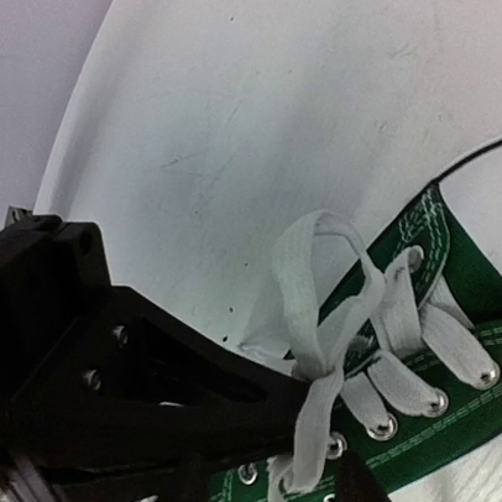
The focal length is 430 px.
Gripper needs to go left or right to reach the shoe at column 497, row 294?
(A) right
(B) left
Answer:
(A)
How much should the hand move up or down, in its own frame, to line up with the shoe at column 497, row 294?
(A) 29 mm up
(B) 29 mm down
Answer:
(A)
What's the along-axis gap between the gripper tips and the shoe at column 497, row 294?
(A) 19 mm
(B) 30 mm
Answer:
(B)
